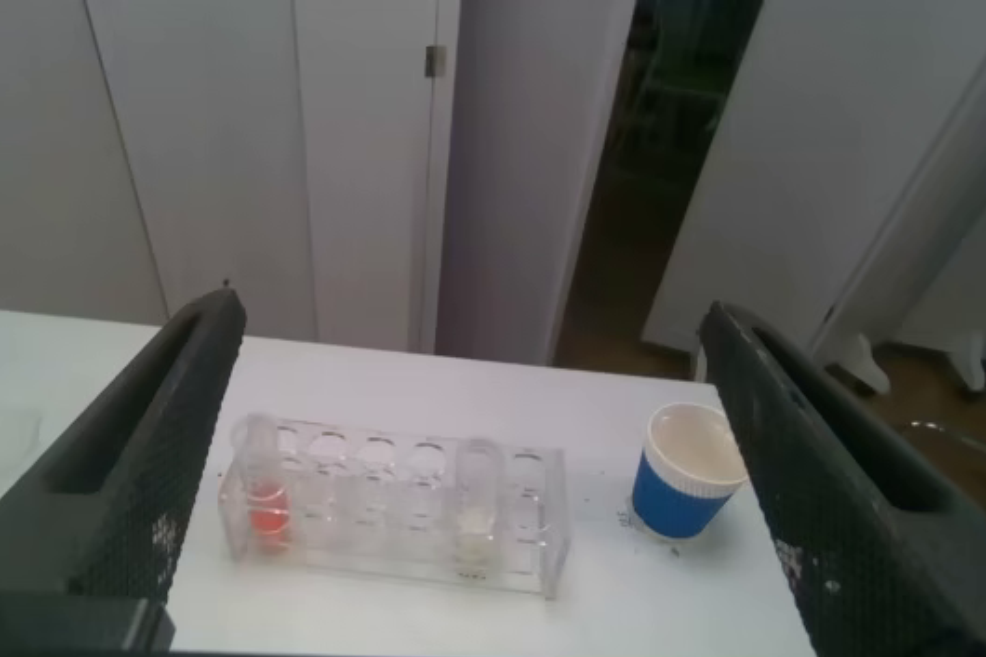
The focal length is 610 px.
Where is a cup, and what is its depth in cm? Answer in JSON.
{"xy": [692, 475], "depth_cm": 40.7}
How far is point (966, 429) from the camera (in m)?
1.490
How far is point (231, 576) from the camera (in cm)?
43.3
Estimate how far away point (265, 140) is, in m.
1.232
